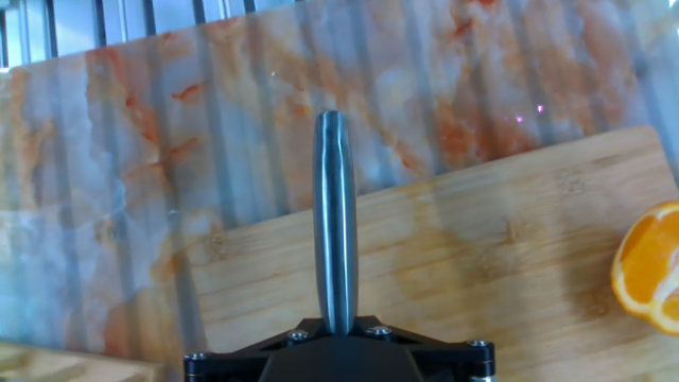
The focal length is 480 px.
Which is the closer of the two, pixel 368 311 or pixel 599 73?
pixel 368 311

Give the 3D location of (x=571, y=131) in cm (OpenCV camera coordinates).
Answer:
(16.6, -4.9, 35.2)

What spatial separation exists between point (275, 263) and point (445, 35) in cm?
21.4

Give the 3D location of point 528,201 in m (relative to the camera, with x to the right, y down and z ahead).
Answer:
(0.127, 0.002, 0.329)

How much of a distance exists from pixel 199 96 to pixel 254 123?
0.05 m

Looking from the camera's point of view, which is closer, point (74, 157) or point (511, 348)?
point (511, 348)

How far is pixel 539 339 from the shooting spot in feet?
1.03

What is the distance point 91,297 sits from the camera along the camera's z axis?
353mm

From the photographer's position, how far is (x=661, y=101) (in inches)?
13.84

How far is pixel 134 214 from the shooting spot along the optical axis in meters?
0.36

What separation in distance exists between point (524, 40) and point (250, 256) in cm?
25.8

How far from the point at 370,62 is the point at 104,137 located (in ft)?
0.70

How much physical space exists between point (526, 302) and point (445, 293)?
2.11 inches

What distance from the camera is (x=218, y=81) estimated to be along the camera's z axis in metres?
0.37

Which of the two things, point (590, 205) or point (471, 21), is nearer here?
point (590, 205)

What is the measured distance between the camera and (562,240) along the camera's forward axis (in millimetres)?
323

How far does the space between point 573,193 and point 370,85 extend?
163mm

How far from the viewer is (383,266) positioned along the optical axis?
1.076 ft

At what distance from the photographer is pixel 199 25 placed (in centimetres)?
37.9

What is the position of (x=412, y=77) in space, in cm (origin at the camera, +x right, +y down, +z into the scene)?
(5.2, -9.1, 36.4)

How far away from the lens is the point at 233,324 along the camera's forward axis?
0.33 meters
